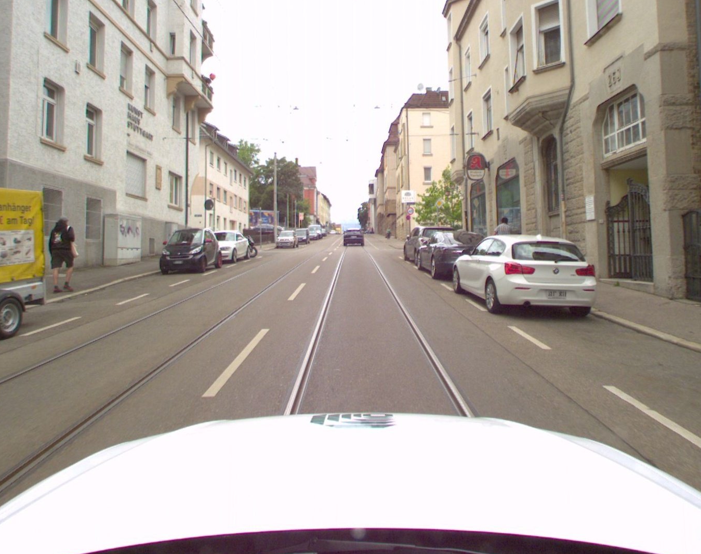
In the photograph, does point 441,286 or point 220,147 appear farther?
point 220,147

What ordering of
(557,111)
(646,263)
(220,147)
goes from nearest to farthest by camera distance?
(646,263) → (557,111) → (220,147)

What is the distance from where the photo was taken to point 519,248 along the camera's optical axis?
9209 mm

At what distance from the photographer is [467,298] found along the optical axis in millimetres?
10896

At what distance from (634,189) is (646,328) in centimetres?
459

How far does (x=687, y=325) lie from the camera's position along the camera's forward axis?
7765 millimetres

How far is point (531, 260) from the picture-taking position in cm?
858

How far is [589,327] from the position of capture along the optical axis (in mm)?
8026

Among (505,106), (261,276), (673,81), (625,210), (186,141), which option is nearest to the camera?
(673,81)

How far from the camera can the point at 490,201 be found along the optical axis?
21690mm

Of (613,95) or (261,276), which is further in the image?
(261,276)

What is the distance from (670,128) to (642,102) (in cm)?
121

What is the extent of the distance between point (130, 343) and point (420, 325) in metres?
4.10

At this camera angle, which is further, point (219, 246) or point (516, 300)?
point (219, 246)

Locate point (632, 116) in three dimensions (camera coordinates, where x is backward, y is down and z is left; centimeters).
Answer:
(-1103, -356, -630)

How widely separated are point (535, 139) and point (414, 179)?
134ft

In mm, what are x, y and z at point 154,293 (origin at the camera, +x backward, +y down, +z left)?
(-11779, 346, 4567)

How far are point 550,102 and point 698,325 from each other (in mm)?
8342

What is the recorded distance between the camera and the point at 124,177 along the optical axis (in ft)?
64.0

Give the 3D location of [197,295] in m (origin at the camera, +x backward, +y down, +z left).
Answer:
(-11.31, 0.39, 3.43)

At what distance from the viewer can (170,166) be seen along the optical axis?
80.1 ft

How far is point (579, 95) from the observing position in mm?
12919

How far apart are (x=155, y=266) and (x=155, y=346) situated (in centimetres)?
1322
